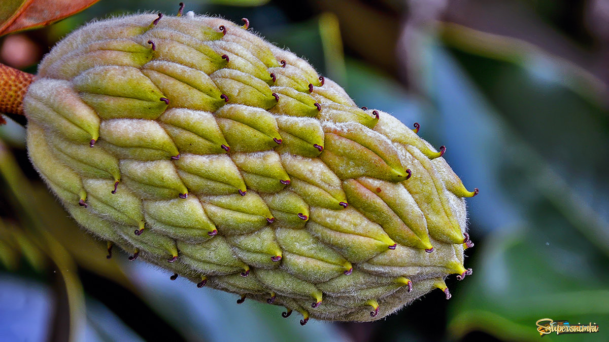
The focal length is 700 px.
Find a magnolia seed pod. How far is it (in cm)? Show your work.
Position in the image: (241, 169)
Endpoints: (29, 78), (468, 271)
Apparent size = √((468 − 29)² + (271 − 78)²) = 480 px
True size ≈ 8.7 cm
Distance from the camera = focal length × true size / apparent size = 700 × 8.7 / 480 = 12.7 cm
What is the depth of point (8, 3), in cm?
13.5
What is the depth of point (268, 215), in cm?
12.6
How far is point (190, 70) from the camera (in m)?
0.128
